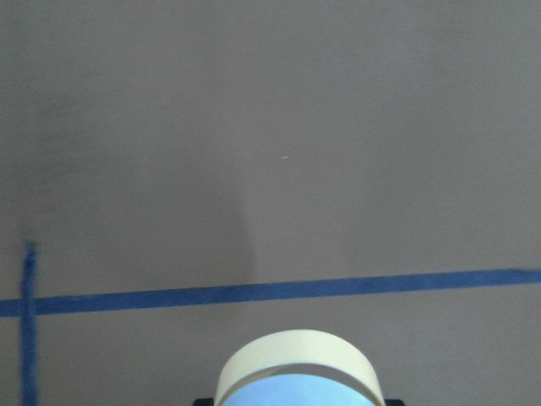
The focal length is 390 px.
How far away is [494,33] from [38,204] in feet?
1.00

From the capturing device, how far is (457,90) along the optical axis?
0.25m

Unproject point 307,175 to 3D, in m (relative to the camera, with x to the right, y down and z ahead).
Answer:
(0.023, -0.018, 0.243)

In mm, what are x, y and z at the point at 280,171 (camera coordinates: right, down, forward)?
(6, -21, 242)

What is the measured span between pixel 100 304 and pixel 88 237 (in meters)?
0.04

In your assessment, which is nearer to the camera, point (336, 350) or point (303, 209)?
point (336, 350)

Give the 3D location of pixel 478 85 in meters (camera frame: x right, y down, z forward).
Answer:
(0.133, -0.077, 0.251)

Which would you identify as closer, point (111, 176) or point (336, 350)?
point (336, 350)

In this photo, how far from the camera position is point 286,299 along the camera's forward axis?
0.24 m

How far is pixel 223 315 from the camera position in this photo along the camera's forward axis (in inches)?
9.44

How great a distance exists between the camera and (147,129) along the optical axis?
23.7 centimetres

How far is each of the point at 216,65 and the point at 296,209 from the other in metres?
0.10

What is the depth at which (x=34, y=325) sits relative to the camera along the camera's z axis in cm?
23.3

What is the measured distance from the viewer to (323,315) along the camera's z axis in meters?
0.24

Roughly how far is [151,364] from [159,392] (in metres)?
0.02

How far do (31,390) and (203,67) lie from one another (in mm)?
219

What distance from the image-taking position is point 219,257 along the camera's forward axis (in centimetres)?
24.0

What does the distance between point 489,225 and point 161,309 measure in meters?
0.21

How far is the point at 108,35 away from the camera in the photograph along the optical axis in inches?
9.26

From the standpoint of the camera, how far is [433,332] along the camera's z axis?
0.25 meters
